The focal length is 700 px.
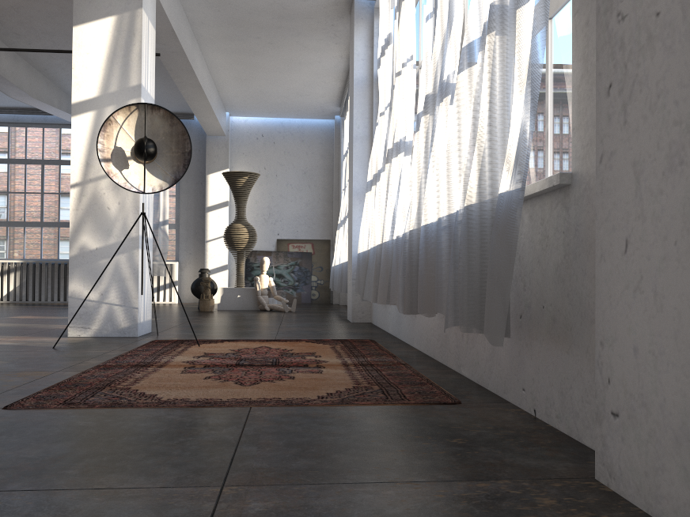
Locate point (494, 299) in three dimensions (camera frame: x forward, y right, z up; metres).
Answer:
(2.36, 0.51, -0.14)

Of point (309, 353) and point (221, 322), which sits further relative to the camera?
point (221, 322)

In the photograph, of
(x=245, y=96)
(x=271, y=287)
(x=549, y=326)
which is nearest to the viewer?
(x=549, y=326)

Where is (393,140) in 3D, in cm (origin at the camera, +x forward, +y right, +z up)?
(578, 40, 97)

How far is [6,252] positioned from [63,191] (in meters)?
1.70

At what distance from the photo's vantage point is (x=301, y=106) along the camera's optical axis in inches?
552

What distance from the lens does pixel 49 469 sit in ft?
6.13

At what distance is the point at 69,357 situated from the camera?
177 inches

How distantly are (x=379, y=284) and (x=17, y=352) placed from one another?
8.61 feet

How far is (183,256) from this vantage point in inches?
590

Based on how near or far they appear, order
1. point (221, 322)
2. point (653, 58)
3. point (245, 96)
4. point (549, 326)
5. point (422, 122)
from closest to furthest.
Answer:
point (653, 58), point (549, 326), point (422, 122), point (221, 322), point (245, 96)

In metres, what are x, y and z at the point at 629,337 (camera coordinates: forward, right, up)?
(1.59, 0.66, -0.18)

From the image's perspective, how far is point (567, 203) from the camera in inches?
90.7

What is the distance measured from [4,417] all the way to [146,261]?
13.2 ft

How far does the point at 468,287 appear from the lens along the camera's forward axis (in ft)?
8.70

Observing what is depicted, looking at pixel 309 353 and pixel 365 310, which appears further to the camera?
pixel 365 310

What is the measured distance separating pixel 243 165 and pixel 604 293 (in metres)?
13.9

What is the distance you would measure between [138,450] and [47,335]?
4.62 metres

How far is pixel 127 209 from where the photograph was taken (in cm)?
617

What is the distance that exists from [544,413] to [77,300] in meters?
4.73

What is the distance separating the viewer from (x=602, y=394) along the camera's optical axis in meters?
1.73

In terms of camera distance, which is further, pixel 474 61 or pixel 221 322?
pixel 221 322

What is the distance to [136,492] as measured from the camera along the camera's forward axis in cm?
166
